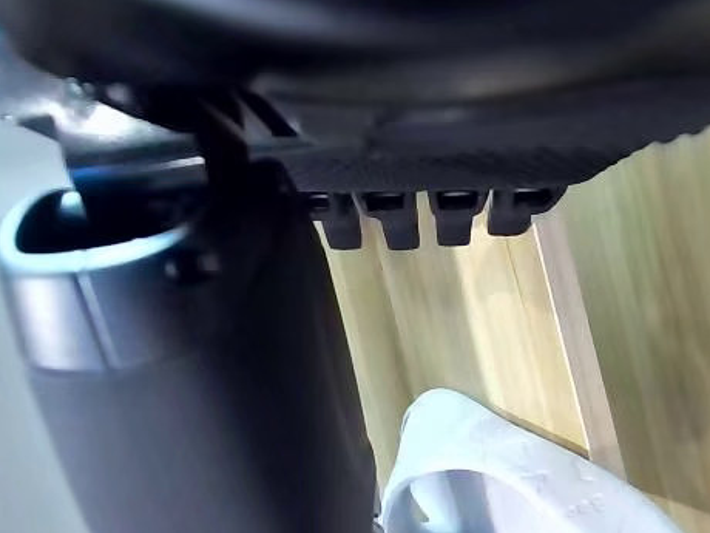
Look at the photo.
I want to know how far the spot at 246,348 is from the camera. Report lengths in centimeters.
Roughly 5 cm.

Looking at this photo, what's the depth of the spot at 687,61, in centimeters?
Roughly 5 cm.

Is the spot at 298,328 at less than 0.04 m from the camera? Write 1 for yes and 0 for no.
0

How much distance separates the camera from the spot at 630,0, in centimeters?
Roughly 4 cm.

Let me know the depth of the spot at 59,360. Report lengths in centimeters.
Roughly 5 cm.

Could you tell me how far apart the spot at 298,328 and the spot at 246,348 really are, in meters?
Roughly 0.01 m.

